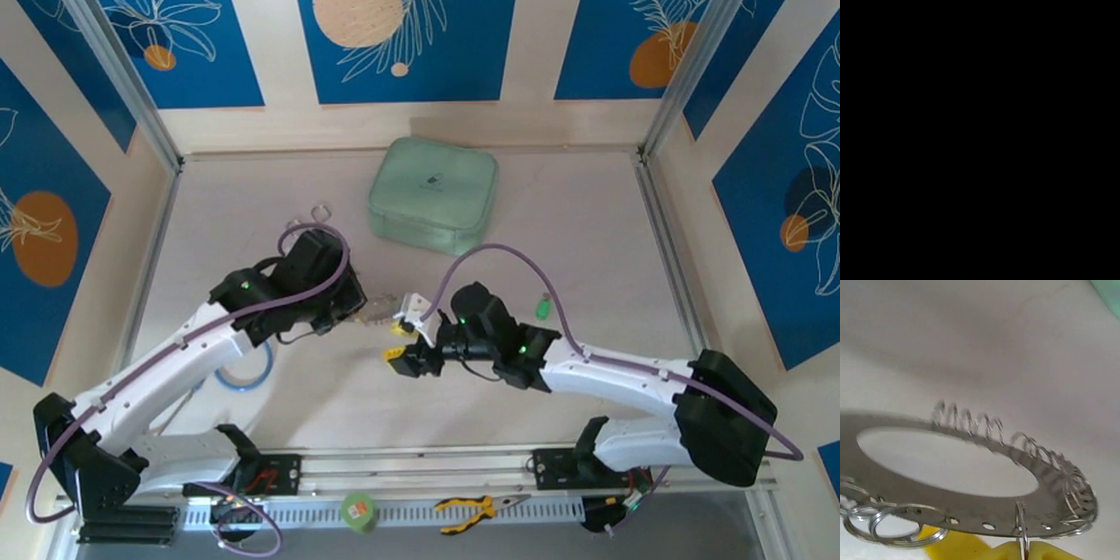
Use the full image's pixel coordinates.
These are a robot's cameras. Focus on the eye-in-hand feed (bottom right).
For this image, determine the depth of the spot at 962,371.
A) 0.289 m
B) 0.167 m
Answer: A) 0.289 m
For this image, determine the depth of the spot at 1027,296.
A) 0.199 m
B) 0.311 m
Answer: B) 0.311 m
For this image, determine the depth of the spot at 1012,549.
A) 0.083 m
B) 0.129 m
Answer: A) 0.083 m
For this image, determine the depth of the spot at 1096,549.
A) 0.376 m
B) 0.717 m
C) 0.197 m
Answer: A) 0.376 m
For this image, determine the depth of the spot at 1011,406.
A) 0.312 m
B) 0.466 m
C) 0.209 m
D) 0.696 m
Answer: A) 0.312 m
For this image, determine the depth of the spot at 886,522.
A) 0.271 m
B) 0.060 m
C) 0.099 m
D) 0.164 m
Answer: A) 0.271 m
